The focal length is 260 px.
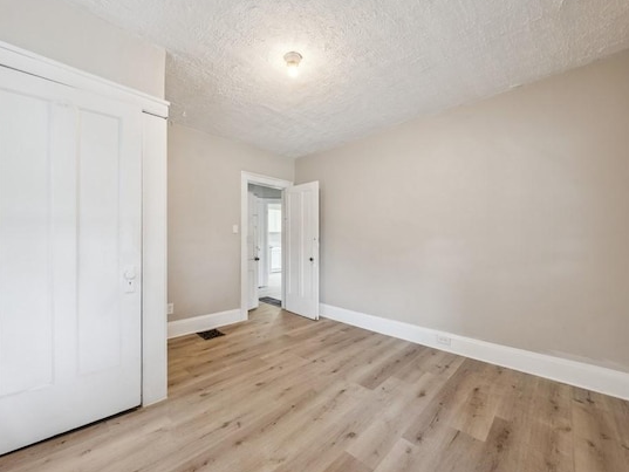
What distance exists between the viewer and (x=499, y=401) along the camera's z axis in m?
2.08

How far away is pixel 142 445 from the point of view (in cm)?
155

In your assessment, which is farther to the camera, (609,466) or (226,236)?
(226,236)

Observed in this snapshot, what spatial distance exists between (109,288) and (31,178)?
0.77m

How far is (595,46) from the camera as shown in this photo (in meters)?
2.02

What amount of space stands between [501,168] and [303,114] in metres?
2.12

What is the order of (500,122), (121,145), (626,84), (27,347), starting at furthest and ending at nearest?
(500,122) → (626,84) → (121,145) → (27,347)

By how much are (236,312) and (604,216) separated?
13.2ft

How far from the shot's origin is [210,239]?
362 cm

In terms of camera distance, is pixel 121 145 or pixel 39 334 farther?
pixel 121 145

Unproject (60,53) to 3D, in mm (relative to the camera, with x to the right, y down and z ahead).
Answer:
(-1547, -1112, 1550)

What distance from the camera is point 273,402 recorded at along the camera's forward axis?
2.01m

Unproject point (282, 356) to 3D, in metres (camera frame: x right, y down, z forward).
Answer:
(-0.33, 1.26, 2.77)

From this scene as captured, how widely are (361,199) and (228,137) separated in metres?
2.08

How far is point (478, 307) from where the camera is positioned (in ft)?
9.10

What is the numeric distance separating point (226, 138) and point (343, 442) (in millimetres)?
3671

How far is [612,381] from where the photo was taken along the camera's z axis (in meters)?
2.14

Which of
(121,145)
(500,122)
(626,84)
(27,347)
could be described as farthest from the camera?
(500,122)

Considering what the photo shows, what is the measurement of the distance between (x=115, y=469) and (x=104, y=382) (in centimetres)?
54

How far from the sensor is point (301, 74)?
89.5 inches

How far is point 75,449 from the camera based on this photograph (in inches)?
59.0

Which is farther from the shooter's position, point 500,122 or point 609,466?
point 500,122

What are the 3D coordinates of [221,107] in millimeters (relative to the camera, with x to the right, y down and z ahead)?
(-1023, -1420, 2869)
